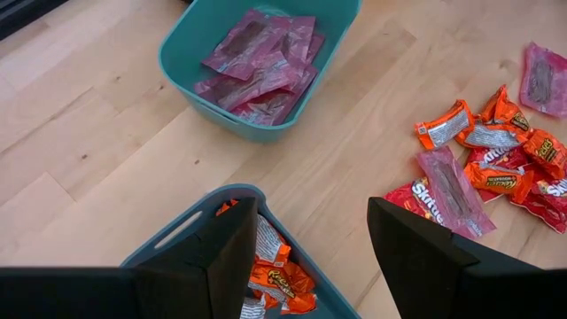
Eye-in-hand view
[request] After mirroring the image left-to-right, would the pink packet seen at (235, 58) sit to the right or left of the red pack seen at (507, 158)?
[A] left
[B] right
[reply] [B] right
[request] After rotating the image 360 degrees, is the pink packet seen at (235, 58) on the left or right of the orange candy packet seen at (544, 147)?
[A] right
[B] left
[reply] [B] left
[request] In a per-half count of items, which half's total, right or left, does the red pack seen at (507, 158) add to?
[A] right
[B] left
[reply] [A] right
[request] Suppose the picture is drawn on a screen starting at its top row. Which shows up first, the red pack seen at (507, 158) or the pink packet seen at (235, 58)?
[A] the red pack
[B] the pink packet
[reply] [B] the pink packet
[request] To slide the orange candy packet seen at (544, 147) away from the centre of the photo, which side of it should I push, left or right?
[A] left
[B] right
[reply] [A] left
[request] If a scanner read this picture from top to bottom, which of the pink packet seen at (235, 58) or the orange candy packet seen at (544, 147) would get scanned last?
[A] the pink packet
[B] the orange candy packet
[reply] [B] the orange candy packet
